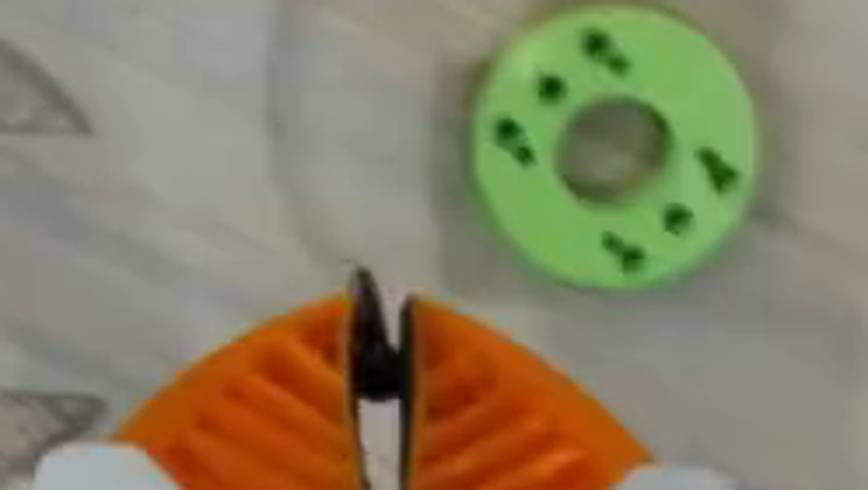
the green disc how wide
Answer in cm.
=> ~8.8 centimetres
